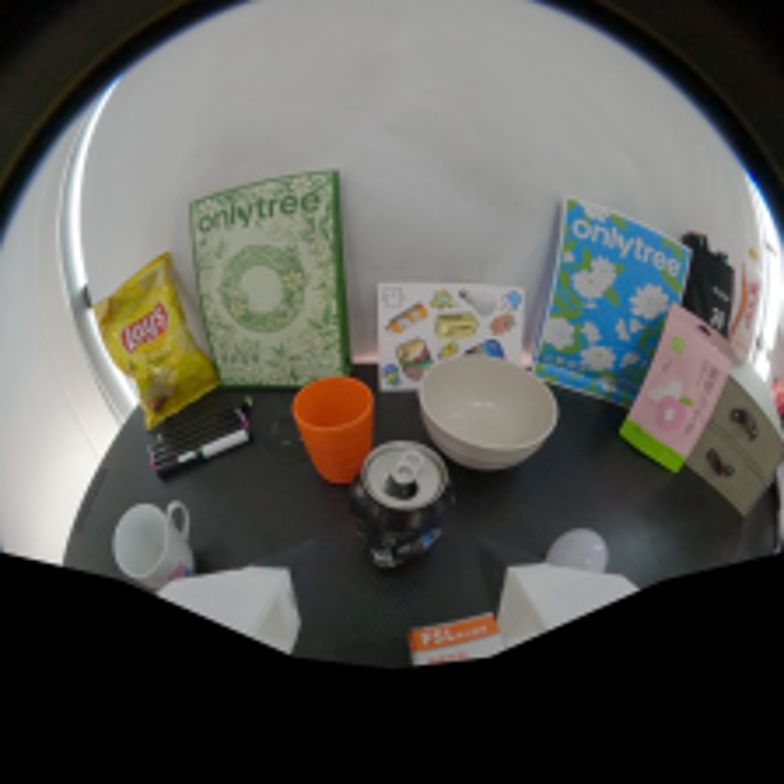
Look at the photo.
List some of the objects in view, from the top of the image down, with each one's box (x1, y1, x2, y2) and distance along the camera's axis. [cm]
- green onlytree book: [189, 172, 350, 388], 32.3 cm
- blue floral book: [532, 200, 690, 406], 29.9 cm
- yellow chip bag: [94, 252, 217, 430], 32.0 cm
- white sticker sheet: [378, 284, 525, 392], 39.6 cm
- beige bowl: [420, 357, 560, 469], 37.4 cm
- orange cup: [290, 378, 374, 483], 32.0 cm
- marker pen set: [147, 399, 252, 476], 34.3 cm
- black soda can: [350, 441, 455, 567], 18.5 cm
- white light bulb: [546, 528, 609, 574], 17.3 cm
- orange and white box: [410, 612, 504, 665], 13.8 cm

